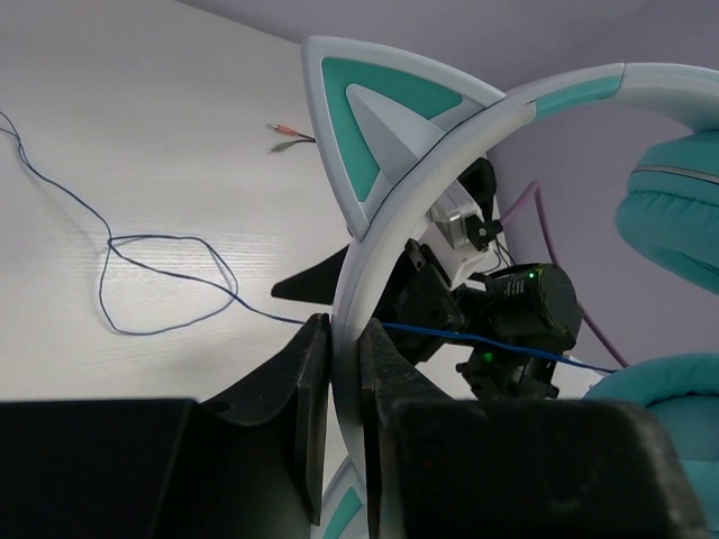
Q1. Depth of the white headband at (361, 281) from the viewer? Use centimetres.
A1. Close to 12 cm.

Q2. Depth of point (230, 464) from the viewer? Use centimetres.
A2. Close to 5 cm.

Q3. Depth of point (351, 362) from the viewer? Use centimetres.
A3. Close to 13 cm.

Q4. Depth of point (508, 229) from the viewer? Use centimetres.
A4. Close to 97 cm.

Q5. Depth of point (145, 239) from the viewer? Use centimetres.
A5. Close to 48 cm.

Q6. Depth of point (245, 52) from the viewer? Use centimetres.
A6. Close to 62 cm.

